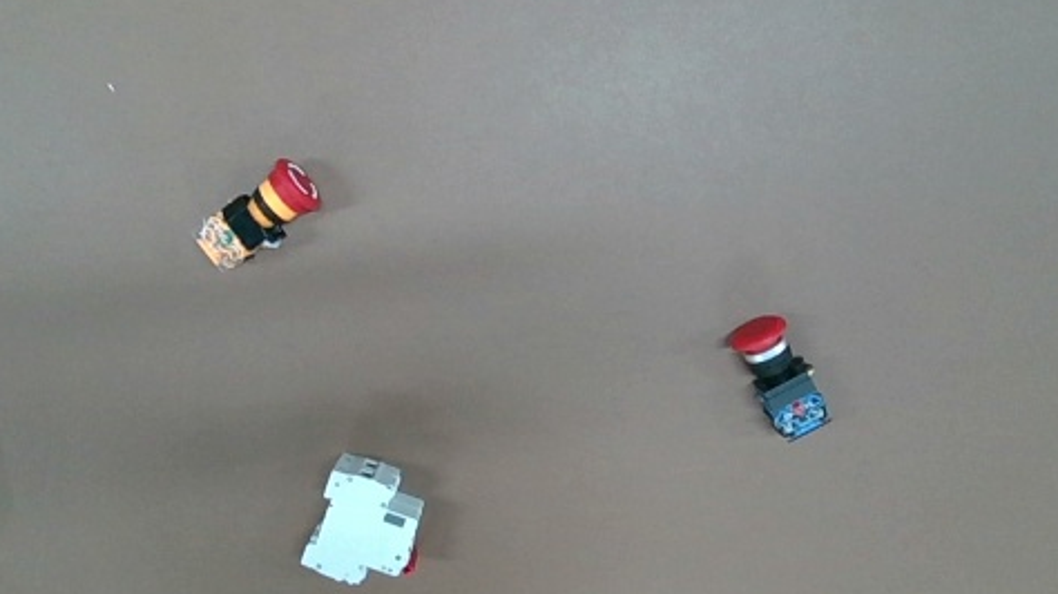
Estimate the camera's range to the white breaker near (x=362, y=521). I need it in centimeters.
The range from the camera to the white breaker near (x=362, y=521) is 57.6cm.
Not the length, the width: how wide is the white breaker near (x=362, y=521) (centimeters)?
The white breaker near (x=362, y=521) measures 6.5cm across.
